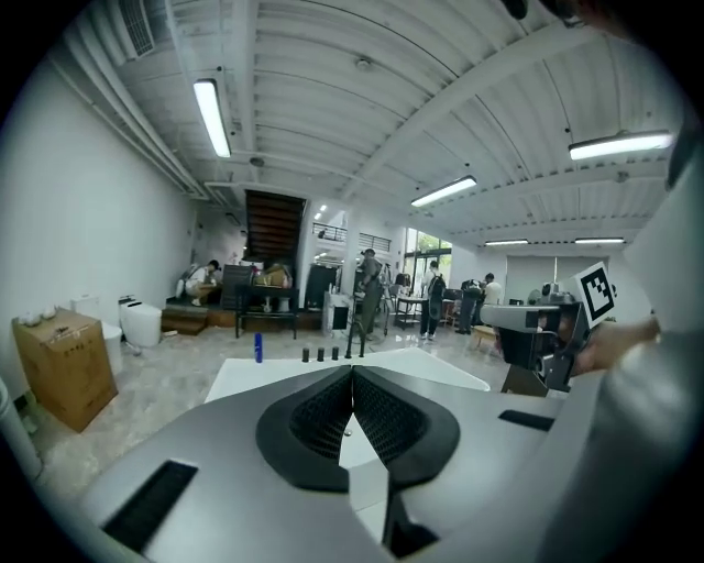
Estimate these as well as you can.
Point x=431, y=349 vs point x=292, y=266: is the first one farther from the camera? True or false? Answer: False.
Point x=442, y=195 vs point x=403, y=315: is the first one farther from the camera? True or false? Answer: False.
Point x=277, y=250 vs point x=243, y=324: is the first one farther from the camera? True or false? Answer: True.
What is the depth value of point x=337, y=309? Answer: ~3.00m.
